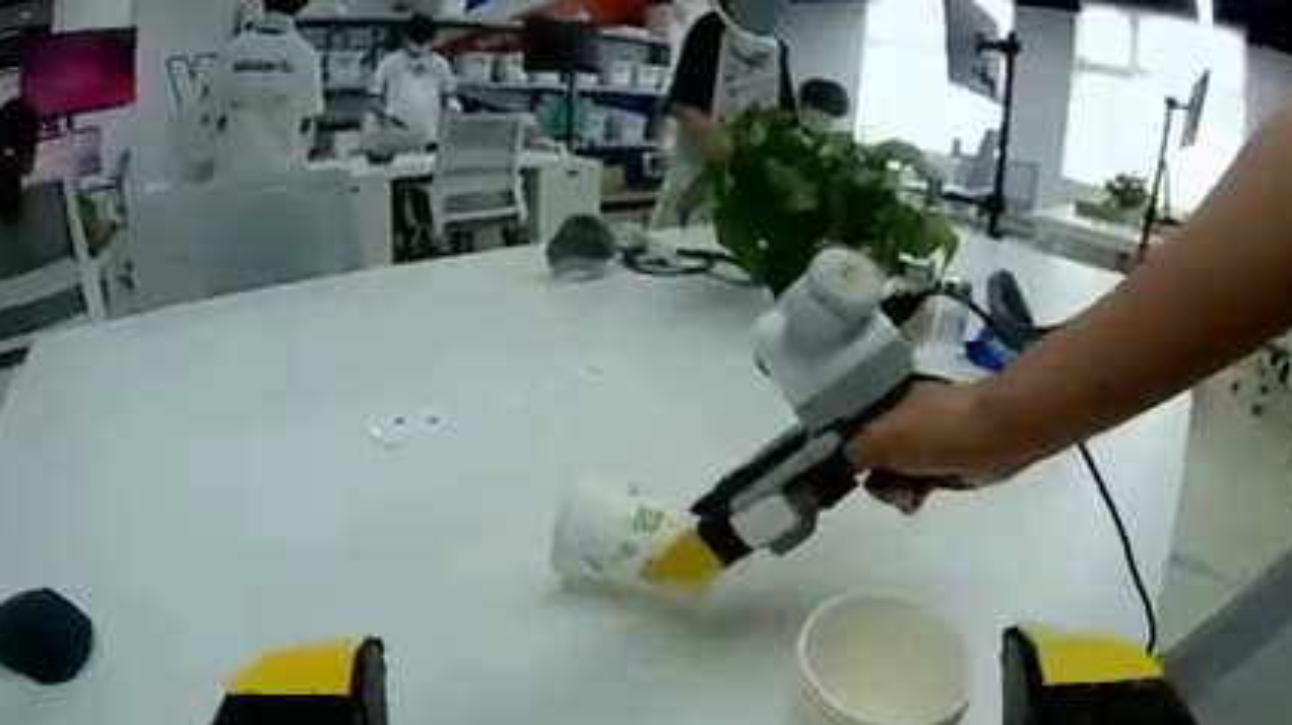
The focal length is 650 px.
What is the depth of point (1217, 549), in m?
1.60
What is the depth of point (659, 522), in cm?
36.7
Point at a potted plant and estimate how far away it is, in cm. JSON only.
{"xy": [793, 190], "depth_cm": 80.6}
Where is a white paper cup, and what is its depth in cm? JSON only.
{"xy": [610, 525], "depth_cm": 36.3}
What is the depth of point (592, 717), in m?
0.30
